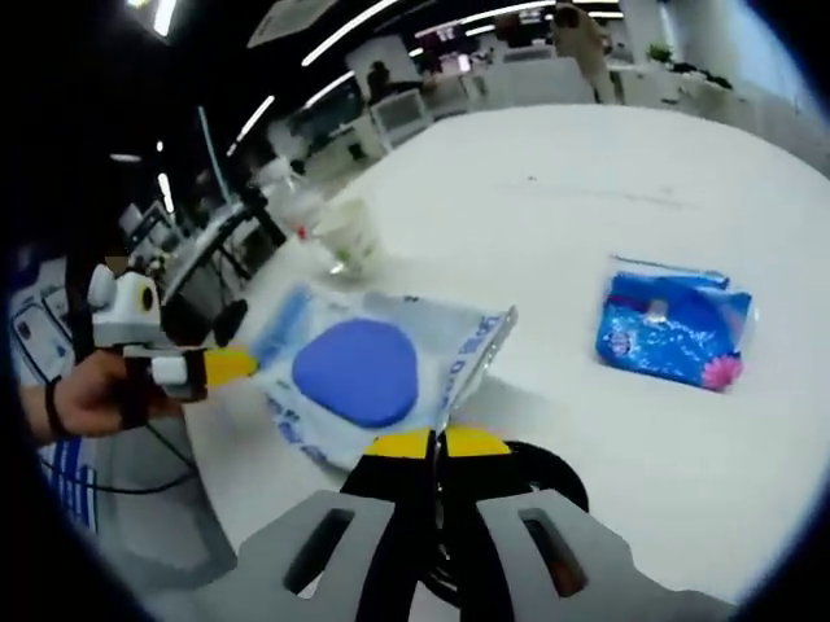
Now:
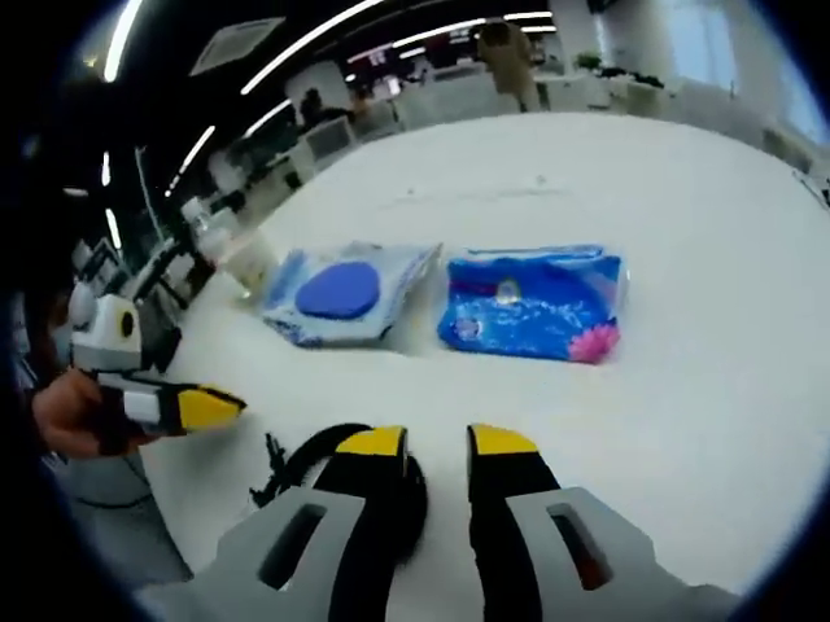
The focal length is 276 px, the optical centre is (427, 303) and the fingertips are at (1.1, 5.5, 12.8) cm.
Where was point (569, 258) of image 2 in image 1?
[706, 285]
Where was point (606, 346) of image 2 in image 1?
[731, 377]
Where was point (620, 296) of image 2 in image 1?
[748, 332]
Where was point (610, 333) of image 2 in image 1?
[735, 365]
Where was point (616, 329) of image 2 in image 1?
[740, 362]
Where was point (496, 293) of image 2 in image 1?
[647, 310]
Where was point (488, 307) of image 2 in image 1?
[639, 324]
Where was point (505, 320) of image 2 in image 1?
[654, 340]
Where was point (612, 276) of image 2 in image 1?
[742, 311]
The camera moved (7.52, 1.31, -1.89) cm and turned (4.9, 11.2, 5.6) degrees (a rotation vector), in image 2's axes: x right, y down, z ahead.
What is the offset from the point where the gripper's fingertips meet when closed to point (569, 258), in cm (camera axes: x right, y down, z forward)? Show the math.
In image 1: (706, 285)
Lens distortion: too large to triangulate
Estimated depth: about 18.0 cm
Right of the camera: about 10.4 cm
Down from the camera: about -3.3 cm
Offset = (right, down, depth) - fingertips = (10.4, -3.3, 18.0) - (1.1, 5.5, 12.8) = (9.3, -8.8, 5.2) cm
Between the fingers? no
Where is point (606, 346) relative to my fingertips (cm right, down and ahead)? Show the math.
In image 1: (731, 377)
Lens distortion: too large to triangulate
Estimated depth: about 14.0 cm
Right of the camera: about 10.8 cm
Down from the camera: about 2.6 cm
Offset = (right, down, depth) - fingertips = (10.8, 2.6, 14.0) - (1.1, 5.5, 12.8) = (9.7, -2.9, 1.2) cm
Between the fingers? no
